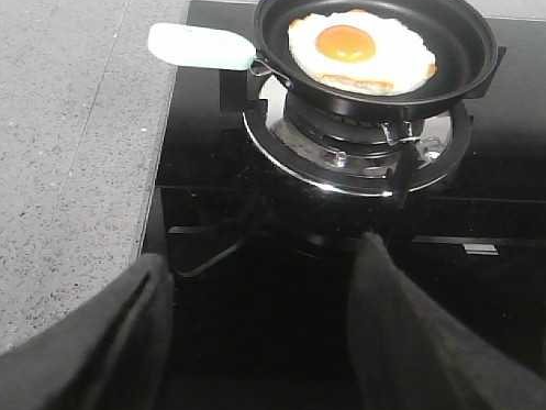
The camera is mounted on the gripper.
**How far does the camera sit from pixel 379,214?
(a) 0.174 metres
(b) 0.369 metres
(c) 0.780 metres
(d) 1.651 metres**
b

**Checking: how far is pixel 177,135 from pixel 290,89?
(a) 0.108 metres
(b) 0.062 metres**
a

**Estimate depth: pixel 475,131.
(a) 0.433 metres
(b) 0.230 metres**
a

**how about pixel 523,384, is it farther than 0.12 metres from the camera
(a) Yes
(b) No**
b

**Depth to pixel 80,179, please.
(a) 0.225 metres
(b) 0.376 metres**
b

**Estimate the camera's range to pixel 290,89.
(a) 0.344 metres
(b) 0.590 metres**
a

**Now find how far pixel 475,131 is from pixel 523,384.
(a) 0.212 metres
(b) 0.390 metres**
b

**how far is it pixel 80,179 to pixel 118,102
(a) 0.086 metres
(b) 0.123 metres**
a

